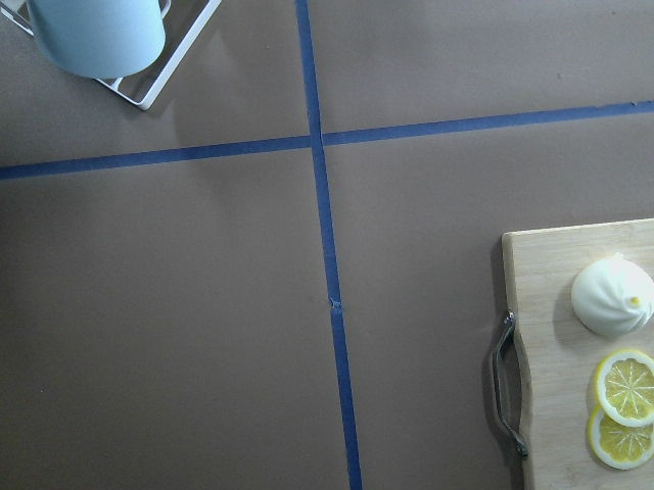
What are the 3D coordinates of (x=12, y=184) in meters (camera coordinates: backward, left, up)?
(-0.373, 0.248, 0.050)

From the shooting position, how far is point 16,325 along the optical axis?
0.37m

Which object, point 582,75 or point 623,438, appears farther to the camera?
point 582,75

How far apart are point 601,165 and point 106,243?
406 millimetres

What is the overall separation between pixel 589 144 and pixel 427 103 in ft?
0.46

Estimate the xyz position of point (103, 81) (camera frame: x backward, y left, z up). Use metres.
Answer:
(-0.373, 0.176, 0.131)

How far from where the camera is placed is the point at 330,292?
1.254 feet

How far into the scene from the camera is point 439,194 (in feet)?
1.27

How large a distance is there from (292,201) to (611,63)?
0.29 metres

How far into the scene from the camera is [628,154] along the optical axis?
0.39 metres

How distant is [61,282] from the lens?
37.3 cm

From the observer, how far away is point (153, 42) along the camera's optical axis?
28.9cm

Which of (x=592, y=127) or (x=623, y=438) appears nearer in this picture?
(x=623, y=438)

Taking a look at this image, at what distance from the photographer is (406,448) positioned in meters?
0.38

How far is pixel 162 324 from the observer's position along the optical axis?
0.38m

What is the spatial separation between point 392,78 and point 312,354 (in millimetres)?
234

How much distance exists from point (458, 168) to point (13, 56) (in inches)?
14.42

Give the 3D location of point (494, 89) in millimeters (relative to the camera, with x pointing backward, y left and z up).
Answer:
(-390, -137, 130)

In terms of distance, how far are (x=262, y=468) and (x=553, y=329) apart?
255 mm

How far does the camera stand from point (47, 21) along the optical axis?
0.26 meters
